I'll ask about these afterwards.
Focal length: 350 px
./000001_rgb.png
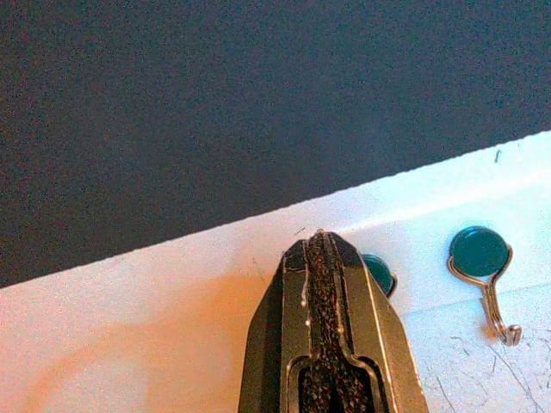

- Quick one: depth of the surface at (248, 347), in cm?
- 7.1 centimeters.
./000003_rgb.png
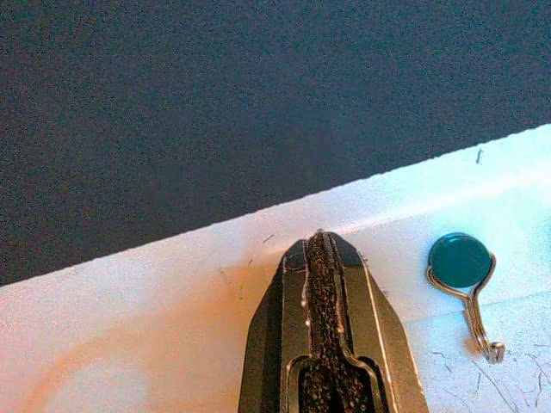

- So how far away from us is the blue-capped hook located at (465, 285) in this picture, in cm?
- 11.1 centimeters.
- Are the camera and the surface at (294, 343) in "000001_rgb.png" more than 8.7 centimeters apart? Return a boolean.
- False
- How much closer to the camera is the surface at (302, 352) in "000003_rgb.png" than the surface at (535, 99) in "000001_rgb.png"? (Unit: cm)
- 5.7 centimeters.
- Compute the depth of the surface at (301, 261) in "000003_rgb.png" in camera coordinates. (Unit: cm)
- 8.7 centimeters.
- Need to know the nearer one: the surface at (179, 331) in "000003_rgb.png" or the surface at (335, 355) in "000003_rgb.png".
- The surface at (335, 355) in "000003_rgb.png".
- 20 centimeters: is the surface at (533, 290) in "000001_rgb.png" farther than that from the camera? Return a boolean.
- False
